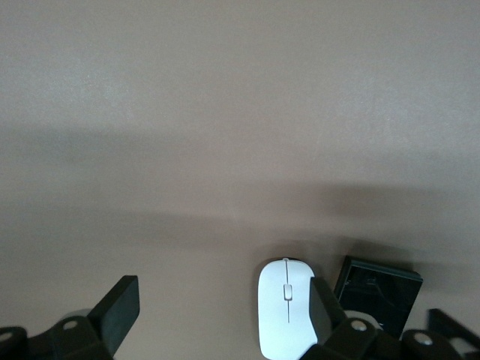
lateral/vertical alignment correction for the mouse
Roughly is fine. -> right 5 centimetres, then down 6 centimetres
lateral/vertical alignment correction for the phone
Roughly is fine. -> right 14 centimetres, then down 5 centimetres
